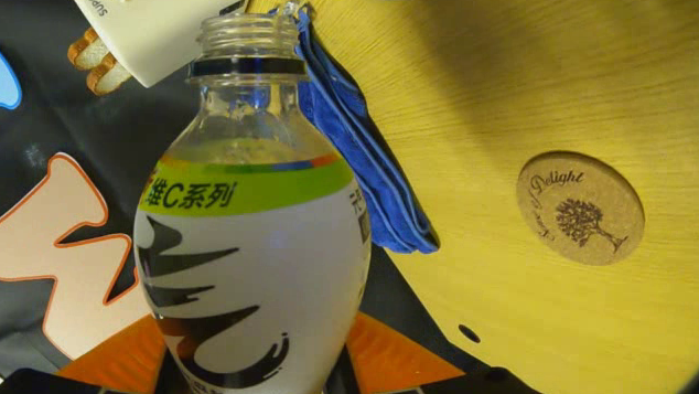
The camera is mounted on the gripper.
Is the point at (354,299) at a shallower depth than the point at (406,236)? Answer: Yes.
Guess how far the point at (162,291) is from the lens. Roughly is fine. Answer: 7 cm.
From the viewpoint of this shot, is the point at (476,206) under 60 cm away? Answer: Yes.
